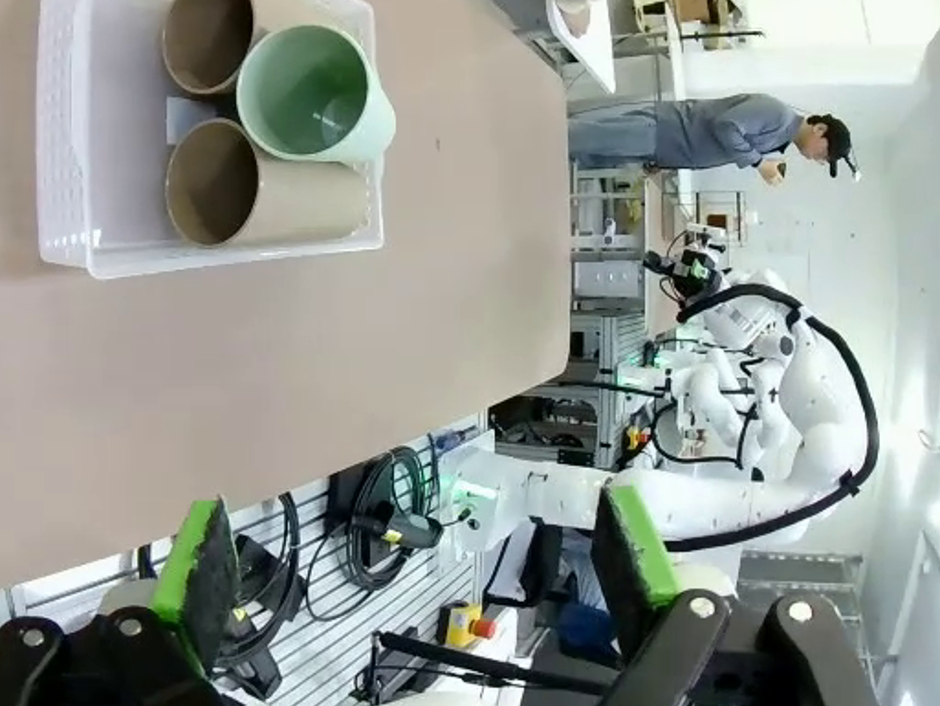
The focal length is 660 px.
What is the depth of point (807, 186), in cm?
397.7
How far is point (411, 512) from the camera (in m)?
1.051
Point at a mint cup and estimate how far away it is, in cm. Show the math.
Position in the image: (312, 101)
Edge pixels: (237, 94), (383, 94)
Span in pixels = 383 - 237 = 146 px
Real span ≈ 9.2 cm
Depth = focal length * real span / span in pixels = 660 * 9.2 / 146 = 41.6 cm
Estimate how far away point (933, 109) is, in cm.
305.2
